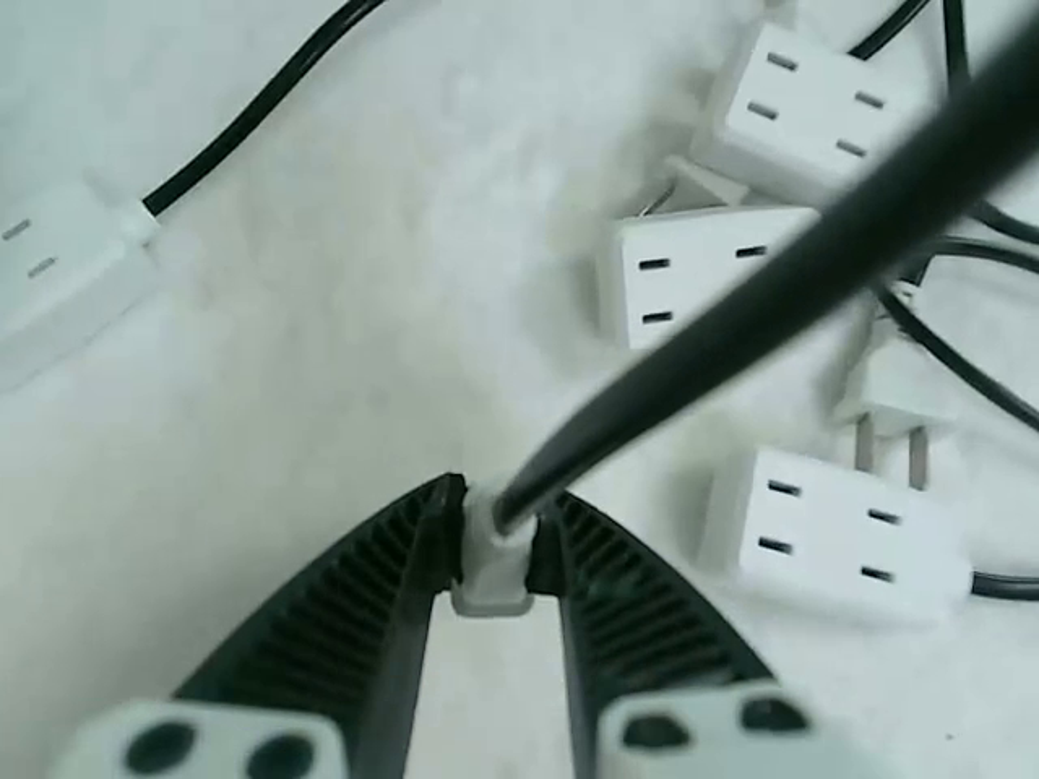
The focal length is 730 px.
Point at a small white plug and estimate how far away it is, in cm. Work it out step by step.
Location: (802, 531)
Endpoints: (823, 612), (857, 470)
Apparent size = √((857 − 823)² + (612 − 470)²) = 146 px
Physical size ≈ 3.1 cm
Distance from the camera = focal length × physical size ÷ apparent size = 730 × 3.1 ÷ 146 = 15.5 cm
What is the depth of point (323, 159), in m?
0.19
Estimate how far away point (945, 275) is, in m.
0.19
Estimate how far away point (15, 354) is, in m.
0.18
